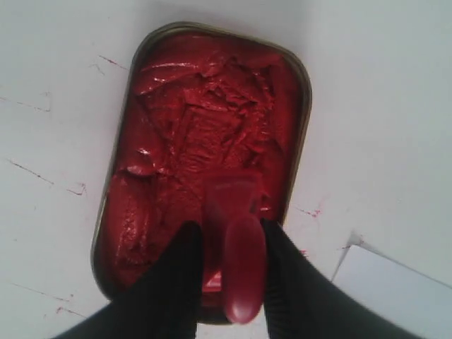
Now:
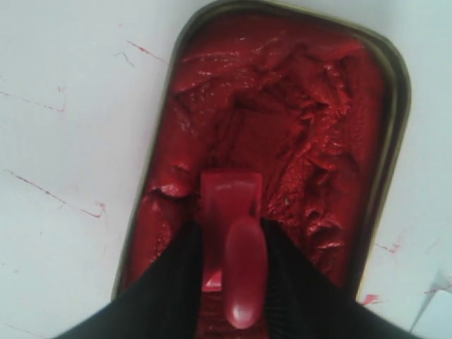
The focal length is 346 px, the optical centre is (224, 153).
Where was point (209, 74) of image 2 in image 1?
[163, 80]
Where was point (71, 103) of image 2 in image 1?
[56, 105]
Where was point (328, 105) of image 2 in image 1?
[257, 103]
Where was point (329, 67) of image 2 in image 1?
[257, 73]
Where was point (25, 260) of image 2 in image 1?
[22, 230]
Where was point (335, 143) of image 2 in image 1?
[263, 132]
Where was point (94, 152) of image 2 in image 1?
[75, 143]
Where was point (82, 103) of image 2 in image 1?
[65, 104]
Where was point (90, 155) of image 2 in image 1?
[71, 145]
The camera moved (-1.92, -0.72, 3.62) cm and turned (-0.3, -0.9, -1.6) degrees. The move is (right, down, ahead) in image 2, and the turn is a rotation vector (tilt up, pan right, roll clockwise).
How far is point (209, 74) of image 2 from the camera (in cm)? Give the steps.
Match in image 1: (163, 80)
Lens distortion: small
Corrected for the turn = (163, 80) rotated by (0.3, 0.9, 1.6) degrees = (171, 77)
Parallax in x = 171 - 209 = -38 px
Pixels from centre = 171 - 224 = -53 px
Depth = (focal length · move right - pixels from centre · move ahead) / parallax = (346 · (-1.92) - (-53) · 3.62) / (-38) = (-664.32 - (-191.86)) / (-38) = -472.46 / (-38) = 12.4 cm
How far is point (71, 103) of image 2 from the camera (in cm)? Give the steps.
Match in image 1: (56, 105)
Lens distortion: small
Corrected for the turn = (56, 105) rotated by (0.3, 0.9, 1.6) degrees = (64, 99)
Parallax in x = 64 - 71 = -7 px, too small to triangulate
Depth by eye ≈ 12.8 cm
